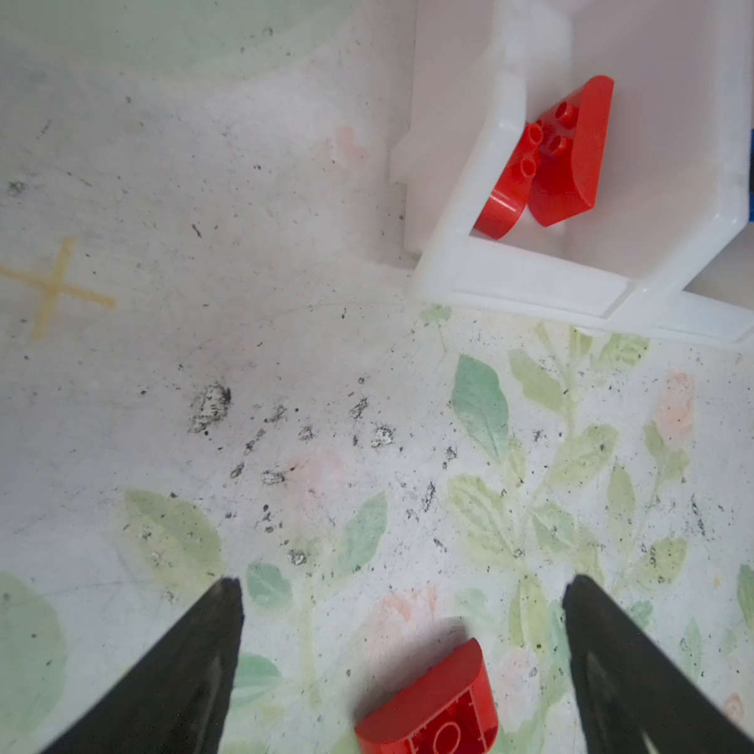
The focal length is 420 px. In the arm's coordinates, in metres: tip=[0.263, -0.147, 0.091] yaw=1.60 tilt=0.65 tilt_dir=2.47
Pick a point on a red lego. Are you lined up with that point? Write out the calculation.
Red lego: pixel (440, 718)
Where the gripper would land if lowered straight down: (318, 503)
Offset right in the image ≈ 0.046 m
Offset up in the image ≈ -0.083 m
Image right, in the arm's axes = (cos(yaw), sin(yaw)) = (cos(1.60), sin(1.60)) = (-0.029, 1.000)
Image up, in the arm's axes = (-sin(yaw), cos(yaw)) = (-1.000, -0.029)
Move = offset right × image right + offset up × image up = 0.046 × (-0.029, 1.000) + (-0.083) × (-1.000, -0.029) = (0.082, 0.048) m
Goal = tip + move = (0.263, -0.147) + (0.082, 0.048) = (0.345, -0.099) m
Length of the move = √(0.082² + 0.048²) = 0.095 m
Lined up (within 0.02 m)? 0.095 ≥ 0.02, so no
